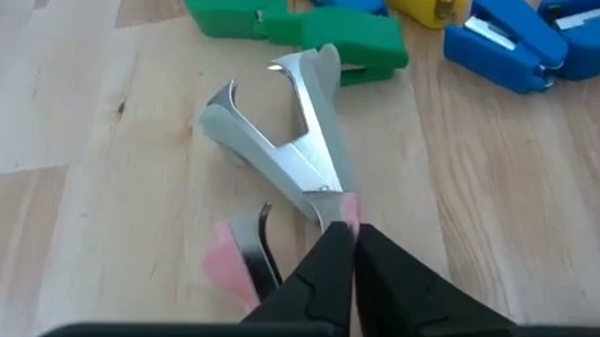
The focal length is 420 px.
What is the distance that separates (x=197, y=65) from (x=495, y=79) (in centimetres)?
12.1

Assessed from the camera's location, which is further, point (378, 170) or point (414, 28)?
point (414, 28)

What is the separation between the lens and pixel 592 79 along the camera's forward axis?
0.142 m

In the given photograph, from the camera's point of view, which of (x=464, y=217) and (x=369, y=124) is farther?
(x=369, y=124)

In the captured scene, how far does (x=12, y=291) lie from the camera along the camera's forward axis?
14.9 centimetres

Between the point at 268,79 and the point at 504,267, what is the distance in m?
0.110

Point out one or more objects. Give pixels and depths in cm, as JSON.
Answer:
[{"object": "silver stapler remover", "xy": [308, 165], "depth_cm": 13.1}]

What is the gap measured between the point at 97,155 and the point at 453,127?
13.8cm

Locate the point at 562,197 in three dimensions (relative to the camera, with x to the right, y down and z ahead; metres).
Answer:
(0.082, 0.009, 0.127)

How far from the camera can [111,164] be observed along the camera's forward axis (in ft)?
0.545

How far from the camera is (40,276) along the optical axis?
0.149m

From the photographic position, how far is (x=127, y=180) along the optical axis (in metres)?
0.161

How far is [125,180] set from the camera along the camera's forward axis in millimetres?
161

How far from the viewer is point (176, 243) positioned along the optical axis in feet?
0.476

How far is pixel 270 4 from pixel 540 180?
0.394ft

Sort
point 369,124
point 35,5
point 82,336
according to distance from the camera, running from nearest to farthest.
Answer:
point 82,336, point 369,124, point 35,5

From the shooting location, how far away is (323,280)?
73mm

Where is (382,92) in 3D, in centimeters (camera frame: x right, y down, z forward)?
(3.1, -2.9, 15.7)
